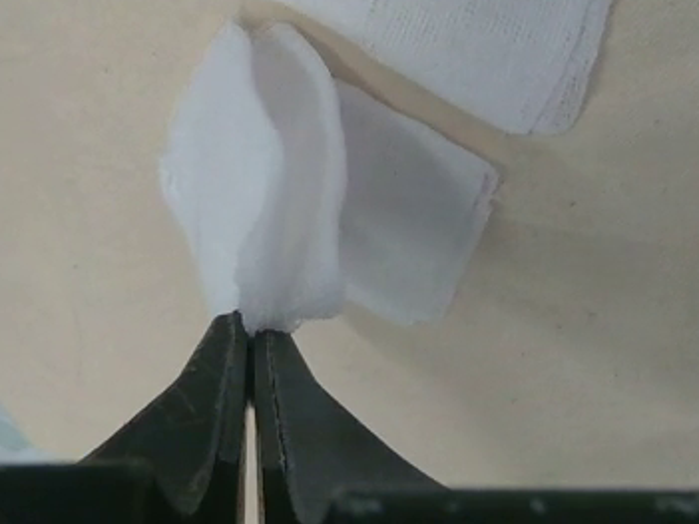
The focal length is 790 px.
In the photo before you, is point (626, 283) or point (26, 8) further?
point (26, 8)

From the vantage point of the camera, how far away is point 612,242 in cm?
15.0

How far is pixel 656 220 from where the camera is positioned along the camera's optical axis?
14.4cm

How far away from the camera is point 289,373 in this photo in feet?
0.36

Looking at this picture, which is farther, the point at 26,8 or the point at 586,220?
the point at 26,8

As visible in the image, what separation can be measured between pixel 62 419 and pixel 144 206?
124 millimetres

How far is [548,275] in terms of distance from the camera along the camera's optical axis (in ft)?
0.52

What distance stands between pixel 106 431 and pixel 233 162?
6.24 inches

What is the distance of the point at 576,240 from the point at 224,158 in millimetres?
69

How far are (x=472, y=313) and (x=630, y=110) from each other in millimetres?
56

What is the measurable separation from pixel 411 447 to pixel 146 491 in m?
0.17

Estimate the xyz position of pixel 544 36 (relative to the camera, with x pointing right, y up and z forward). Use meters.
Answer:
(0.032, 0.037, 0.132)

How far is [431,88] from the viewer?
145 mm

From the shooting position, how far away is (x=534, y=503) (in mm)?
35

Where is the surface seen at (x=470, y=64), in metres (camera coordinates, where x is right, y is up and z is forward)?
(0.021, 0.035, 0.140)

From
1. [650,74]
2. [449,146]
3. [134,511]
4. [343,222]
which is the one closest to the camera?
[134,511]

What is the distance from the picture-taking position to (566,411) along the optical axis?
0.18 m

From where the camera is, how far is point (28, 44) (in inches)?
7.19

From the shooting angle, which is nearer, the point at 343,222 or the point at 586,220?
the point at 586,220

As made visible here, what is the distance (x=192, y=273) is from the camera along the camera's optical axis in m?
0.20

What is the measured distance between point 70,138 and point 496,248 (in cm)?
11.0

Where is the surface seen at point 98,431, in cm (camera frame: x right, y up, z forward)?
(-9.0, -6.1, 27.6)

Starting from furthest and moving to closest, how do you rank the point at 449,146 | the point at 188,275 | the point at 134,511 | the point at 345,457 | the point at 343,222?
the point at 188,275 > the point at 343,222 > the point at 449,146 > the point at 345,457 > the point at 134,511
